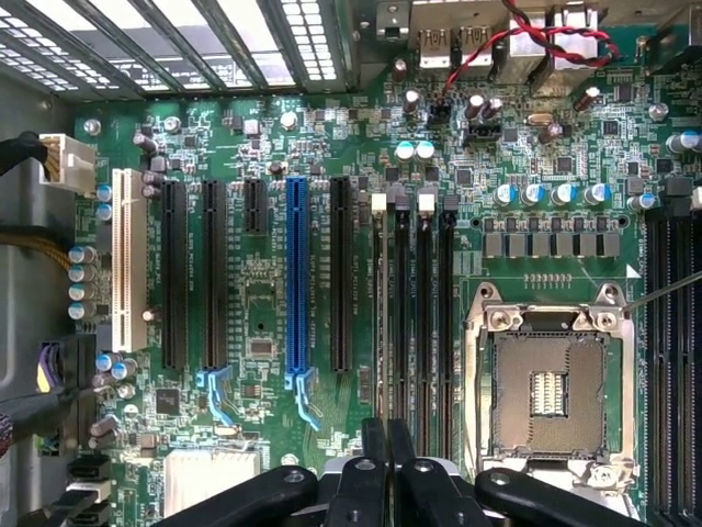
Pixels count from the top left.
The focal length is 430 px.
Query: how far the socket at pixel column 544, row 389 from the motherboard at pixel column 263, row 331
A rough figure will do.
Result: 13cm.
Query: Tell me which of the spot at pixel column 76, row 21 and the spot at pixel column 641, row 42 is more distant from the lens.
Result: The spot at pixel column 641, row 42.
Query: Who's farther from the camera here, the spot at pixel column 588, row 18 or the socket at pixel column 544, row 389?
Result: The socket at pixel column 544, row 389.
